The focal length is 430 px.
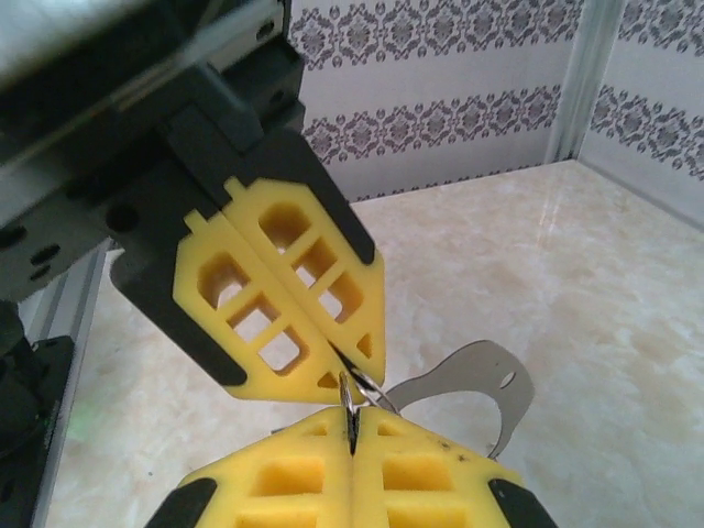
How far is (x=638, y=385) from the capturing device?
356 millimetres

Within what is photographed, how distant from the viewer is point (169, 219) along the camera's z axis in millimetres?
91

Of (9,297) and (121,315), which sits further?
(121,315)

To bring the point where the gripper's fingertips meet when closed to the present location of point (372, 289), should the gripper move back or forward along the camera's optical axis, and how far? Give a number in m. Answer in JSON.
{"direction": "forward", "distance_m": 0.018}

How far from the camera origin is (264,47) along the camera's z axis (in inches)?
4.62

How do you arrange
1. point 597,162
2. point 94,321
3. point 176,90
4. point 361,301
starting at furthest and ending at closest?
point 597,162
point 94,321
point 361,301
point 176,90

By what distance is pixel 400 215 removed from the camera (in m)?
0.585

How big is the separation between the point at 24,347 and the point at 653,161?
2.506 ft

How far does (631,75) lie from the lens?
0.614 metres

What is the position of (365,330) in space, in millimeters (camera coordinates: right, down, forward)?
(3, 16, 111)

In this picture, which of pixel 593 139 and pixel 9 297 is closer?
pixel 9 297

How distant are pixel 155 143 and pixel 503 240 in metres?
0.493

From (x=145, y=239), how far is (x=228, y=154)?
0.98 inches

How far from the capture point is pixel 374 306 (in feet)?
0.367

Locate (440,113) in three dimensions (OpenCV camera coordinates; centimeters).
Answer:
(13.3, -23.4, 65.1)

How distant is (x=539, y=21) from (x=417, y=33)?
0.190 metres

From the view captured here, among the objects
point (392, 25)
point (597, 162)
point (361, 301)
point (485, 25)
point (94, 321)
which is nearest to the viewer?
point (361, 301)

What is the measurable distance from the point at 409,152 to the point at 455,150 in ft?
0.268

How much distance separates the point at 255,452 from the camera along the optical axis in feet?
0.234

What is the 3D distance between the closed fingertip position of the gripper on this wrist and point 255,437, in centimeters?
27.1

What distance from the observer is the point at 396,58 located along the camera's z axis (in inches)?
22.99

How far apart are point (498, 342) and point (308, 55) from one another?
1.369 ft

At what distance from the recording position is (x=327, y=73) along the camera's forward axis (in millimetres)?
567

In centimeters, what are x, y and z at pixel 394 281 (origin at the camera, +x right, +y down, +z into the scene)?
(4.6, 1.4, 47.7)

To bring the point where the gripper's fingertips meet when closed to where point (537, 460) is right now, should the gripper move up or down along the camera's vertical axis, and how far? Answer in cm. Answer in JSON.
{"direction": "down", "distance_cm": 10.4}

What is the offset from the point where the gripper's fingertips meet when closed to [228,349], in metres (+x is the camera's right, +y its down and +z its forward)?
(-0.028, -0.017, 0.003)

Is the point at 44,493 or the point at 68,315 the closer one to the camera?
the point at 44,493
